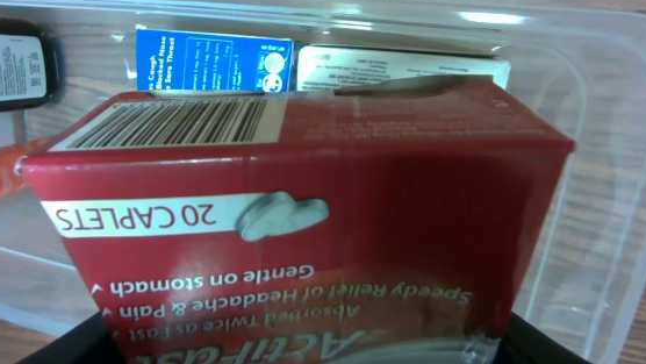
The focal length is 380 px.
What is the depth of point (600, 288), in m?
0.189
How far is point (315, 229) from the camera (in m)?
0.055
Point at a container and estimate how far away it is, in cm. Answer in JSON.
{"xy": [594, 73], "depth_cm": 16.9}
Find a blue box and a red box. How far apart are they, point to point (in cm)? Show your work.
Blue box: at (186, 61), depth ≈ 17.9 cm
Red box: at (298, 229), depth ≈ 5.5 cm
Difference across the image ≈ 7.8 cm
Depth difference = 17.9 - 5.5 = 12.4 cm
Total distance = √(difference across the image² + depth difference²) = √(7.8² + 12.4²) = 14.6 cm
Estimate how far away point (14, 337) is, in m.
0.316
